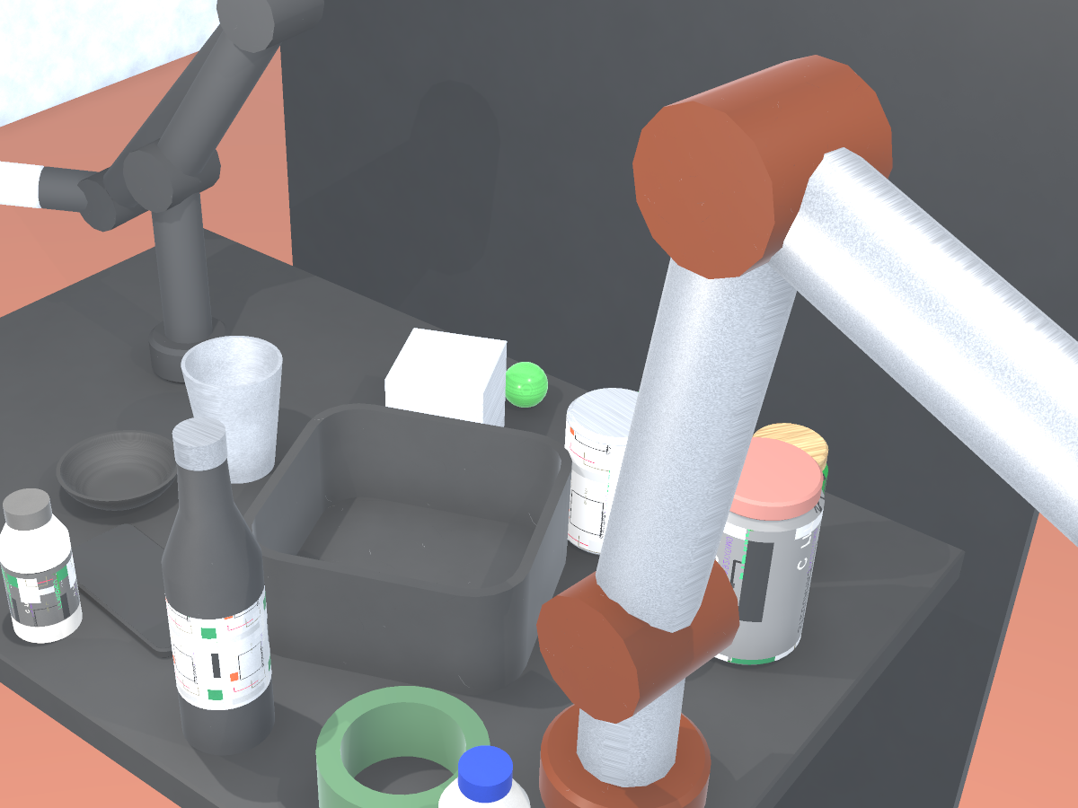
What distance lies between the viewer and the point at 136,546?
3.717ft

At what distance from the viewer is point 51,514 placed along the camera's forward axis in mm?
1024

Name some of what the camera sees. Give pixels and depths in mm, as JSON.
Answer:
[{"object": "jar", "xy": [772, 548], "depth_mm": 998}]

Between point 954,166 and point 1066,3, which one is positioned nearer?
point 1066,3

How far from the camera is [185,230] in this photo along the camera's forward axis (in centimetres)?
126.7

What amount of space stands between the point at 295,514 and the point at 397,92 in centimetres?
57.3

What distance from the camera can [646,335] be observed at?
1.473 metres

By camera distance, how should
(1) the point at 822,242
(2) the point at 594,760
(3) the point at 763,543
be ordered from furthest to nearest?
(3) the point at 763,543 → (2) the point at 594,760 → (1) the point at 822,242

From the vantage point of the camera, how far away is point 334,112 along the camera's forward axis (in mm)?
1601

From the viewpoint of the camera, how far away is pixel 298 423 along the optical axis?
50.82 inches

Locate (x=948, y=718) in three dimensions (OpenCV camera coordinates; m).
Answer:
(0.391, 0.301, 1.452)

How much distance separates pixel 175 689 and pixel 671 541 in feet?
1.318

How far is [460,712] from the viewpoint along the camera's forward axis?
3.107 ft

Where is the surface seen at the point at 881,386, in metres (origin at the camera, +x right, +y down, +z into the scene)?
(0.301, -0.015, 1.334)

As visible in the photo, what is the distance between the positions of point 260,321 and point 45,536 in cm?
44.9

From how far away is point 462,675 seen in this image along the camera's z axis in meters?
1.019

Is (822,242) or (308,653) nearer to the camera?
(822,242)

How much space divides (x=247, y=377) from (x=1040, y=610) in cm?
132.2
